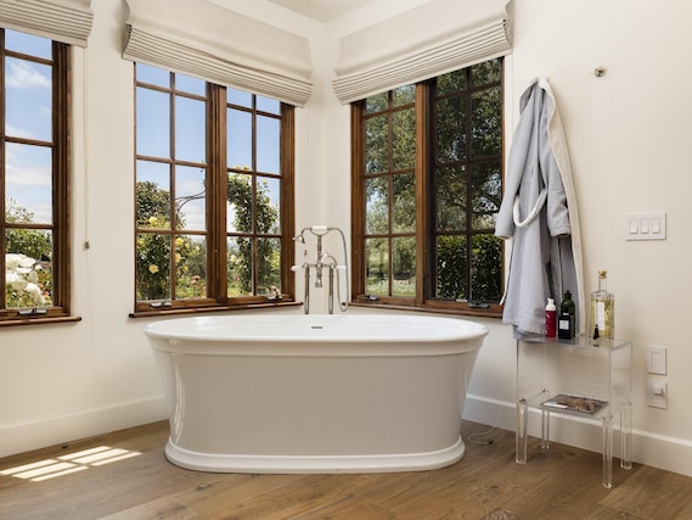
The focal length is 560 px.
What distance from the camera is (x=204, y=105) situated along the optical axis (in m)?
3.57

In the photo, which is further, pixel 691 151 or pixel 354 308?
pixel 354 308

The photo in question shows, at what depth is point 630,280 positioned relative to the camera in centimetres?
268

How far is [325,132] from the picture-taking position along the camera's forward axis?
419 cm

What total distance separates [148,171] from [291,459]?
1.87 m

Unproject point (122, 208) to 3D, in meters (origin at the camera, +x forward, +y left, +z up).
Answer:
(3.10, 1.25, 0.29)

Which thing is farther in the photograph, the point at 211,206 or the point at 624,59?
the point at 211,206

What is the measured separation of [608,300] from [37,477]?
2.66m

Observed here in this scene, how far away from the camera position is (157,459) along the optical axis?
261cm

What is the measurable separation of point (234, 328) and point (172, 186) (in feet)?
3.13

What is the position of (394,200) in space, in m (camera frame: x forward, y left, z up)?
(3.81, -0.33, 0.40)

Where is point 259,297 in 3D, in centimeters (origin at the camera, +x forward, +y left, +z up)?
(382, 59, -26)

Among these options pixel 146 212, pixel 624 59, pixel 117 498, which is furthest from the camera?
pixel 146 212

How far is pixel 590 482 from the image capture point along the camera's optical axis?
2408 mm

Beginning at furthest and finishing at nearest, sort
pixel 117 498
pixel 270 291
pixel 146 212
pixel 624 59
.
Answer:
pixel 270 291 > pixel 146 212 > pixel 624 59 > pixel 117 498

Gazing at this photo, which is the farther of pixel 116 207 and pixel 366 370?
pixel 116 207

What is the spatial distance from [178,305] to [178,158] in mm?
891

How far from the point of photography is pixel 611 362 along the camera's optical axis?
2475mm

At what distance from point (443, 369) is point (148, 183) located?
2.01m

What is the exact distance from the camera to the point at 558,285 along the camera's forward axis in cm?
284

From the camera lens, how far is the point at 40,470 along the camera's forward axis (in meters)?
2.48

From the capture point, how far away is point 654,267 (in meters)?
2.60

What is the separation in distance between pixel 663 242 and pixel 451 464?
1387 mm
